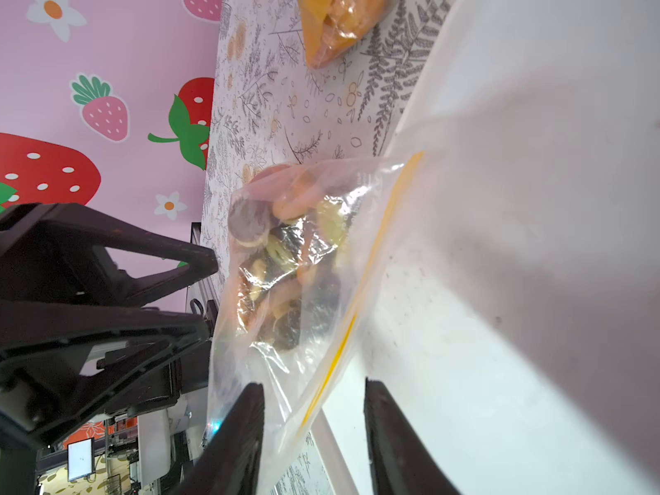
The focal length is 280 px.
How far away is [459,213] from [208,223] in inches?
18.75

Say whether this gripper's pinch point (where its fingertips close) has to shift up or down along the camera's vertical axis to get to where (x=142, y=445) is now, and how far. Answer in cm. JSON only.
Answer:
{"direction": "down", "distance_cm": 38.2}

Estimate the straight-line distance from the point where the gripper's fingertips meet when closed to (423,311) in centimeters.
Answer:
6.9

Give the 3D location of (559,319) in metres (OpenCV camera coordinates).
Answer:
(0.075, 0.022, 0.097)

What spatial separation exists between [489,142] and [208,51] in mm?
531

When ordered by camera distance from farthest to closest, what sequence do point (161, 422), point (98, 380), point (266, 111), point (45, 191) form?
point (161, 422) → point (45, 191) → point (266, 111) → point (98, 380)

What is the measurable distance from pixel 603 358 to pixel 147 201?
2.141 ft

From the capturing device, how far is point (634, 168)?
0.268ft

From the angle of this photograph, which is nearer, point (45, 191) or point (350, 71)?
point (350, 71)

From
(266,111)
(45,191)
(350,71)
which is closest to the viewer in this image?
(350,71)

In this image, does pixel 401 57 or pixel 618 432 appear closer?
pixel 618 432

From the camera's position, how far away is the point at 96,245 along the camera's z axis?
0.408 feet

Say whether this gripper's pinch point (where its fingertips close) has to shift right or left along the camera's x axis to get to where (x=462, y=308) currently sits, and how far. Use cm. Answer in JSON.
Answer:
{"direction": "right", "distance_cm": 6.2}

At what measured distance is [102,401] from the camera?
0.398ft

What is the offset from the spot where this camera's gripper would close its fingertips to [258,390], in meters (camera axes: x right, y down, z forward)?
(-0.017, -0.006, -0.007)

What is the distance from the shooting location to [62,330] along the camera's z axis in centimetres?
9.5

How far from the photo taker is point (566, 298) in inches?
3.75

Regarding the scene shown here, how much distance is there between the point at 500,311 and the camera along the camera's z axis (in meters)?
0.111

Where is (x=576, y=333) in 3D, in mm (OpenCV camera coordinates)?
(78, 25, 94)

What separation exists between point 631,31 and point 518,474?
0.451ft

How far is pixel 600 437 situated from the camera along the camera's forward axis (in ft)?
0.298

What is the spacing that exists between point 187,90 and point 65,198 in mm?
284

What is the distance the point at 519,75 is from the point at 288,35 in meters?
0.209

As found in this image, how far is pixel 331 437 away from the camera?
20.3cm

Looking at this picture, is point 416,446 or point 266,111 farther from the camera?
point 266,111

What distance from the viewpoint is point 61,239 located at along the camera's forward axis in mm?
120

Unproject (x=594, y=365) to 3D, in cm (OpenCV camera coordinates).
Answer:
(8.1, 3.4, 9.1)
